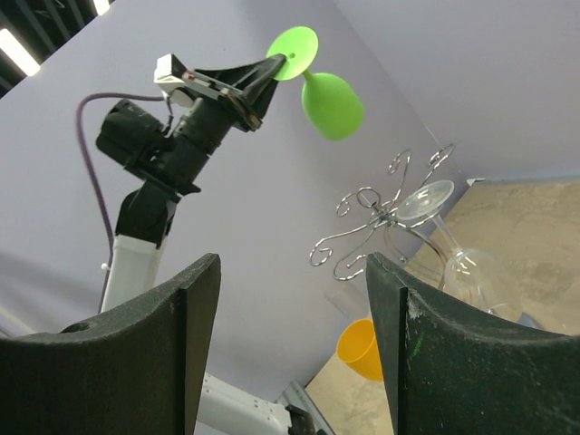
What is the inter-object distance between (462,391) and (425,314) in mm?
21

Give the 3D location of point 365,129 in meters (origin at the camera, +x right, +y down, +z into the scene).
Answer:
(0.181, -0.243, 0.927)

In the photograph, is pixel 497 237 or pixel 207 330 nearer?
pixel 207 330

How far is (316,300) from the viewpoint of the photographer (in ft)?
2.986

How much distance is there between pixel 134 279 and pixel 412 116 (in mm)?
819

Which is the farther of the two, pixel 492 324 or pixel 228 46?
pixel 228 46

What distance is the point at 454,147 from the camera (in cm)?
95.9

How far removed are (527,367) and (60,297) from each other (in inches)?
35.60

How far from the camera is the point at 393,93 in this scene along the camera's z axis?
94.4 centimetres

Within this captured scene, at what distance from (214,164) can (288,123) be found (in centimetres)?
20.6

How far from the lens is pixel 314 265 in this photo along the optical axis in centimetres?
89.6

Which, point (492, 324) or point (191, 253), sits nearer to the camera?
point (492, 324)

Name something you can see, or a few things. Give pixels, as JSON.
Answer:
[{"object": "clear glass", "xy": [453, 255]}, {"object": "green wine glass", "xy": [331, 103]}]

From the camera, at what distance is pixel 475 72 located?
74.7 cm

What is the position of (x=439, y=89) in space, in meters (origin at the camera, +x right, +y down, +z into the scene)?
(0.345, -0.321, 0.853)

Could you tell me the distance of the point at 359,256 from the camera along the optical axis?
0.928m

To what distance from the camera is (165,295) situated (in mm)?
97

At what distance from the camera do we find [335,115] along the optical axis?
518 mm
